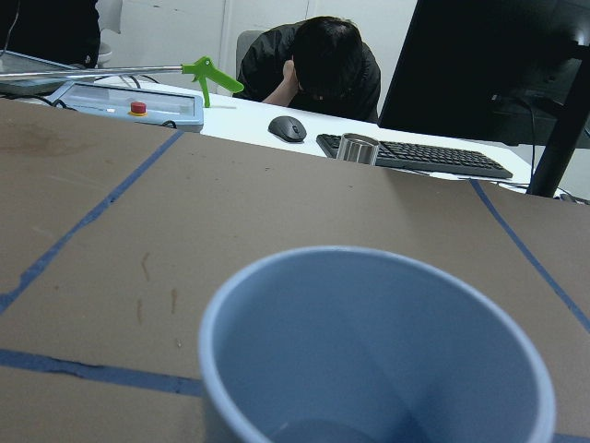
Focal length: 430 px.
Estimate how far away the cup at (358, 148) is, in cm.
62.2
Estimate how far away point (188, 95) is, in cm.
102.4
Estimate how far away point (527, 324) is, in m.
0.322
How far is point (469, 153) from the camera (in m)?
1.062
